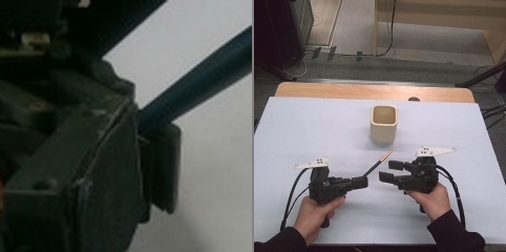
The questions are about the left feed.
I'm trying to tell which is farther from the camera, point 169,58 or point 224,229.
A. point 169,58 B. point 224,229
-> A
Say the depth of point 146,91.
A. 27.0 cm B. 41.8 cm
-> B
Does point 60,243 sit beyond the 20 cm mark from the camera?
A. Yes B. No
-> B
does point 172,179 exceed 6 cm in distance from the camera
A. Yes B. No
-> A
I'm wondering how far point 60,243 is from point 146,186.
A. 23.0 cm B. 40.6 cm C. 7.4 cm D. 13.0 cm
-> C
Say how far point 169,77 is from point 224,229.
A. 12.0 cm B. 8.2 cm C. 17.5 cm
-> C
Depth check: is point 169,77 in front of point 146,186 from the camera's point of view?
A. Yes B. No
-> B
